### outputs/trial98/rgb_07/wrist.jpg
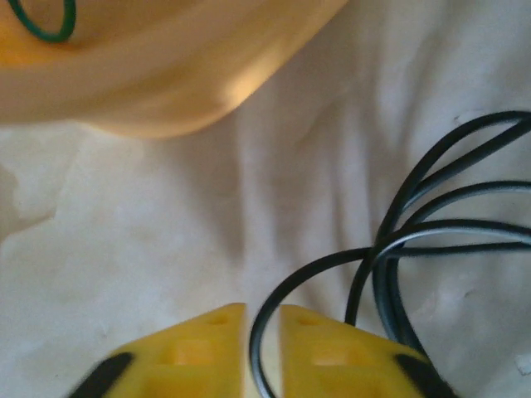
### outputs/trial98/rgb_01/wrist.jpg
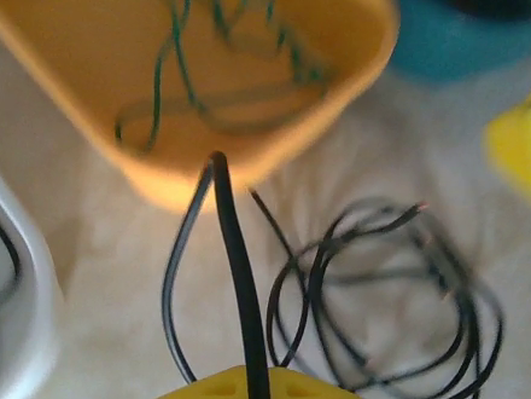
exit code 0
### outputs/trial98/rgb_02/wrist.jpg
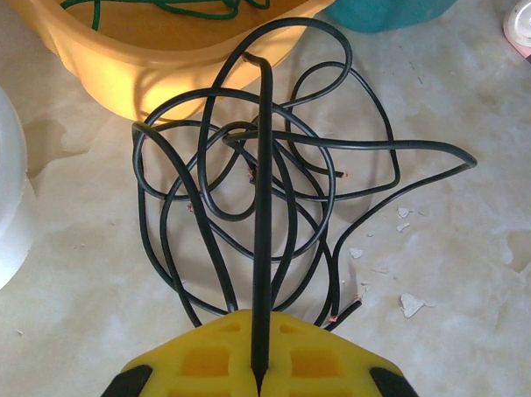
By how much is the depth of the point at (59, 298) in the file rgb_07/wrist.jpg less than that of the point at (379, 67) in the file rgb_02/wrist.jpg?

16.4 cm

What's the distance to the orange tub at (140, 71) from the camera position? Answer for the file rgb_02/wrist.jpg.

13.5 cm

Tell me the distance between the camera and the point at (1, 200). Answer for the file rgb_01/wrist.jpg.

17.4 cm

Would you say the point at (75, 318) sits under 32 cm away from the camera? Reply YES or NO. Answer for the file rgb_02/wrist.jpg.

YES

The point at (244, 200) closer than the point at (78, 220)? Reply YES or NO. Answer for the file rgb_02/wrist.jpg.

NO

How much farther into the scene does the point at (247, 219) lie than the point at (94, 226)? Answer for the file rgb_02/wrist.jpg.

2.6 cm

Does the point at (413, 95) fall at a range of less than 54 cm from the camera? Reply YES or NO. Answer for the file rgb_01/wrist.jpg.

YES

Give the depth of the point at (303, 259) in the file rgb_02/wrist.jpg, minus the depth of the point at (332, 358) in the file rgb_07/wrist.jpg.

11.1 cm

